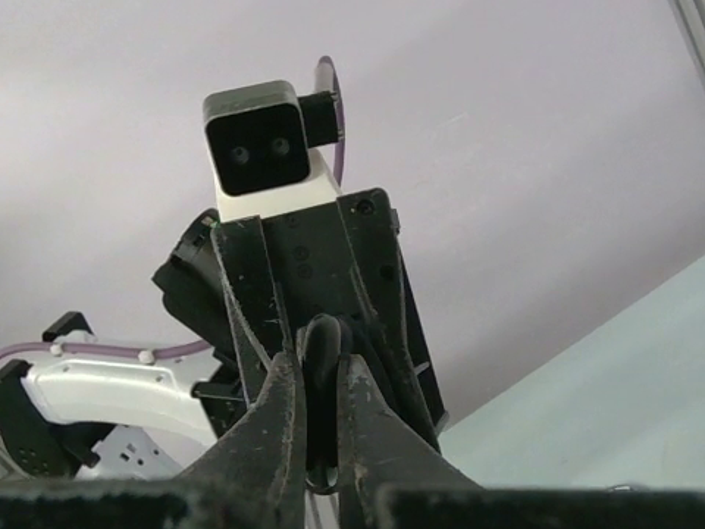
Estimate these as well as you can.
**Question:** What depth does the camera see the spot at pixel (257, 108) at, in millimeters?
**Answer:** 268 millimeters

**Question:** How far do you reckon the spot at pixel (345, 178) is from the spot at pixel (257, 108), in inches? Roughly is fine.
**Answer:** 21 inches

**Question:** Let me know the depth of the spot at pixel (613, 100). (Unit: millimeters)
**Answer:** 850 millimeters

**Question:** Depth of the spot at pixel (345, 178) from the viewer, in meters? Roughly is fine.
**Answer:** 0.81 meters

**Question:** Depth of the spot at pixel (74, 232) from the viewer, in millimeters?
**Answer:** 755 millimeters

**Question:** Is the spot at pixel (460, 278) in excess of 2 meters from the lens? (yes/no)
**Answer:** No

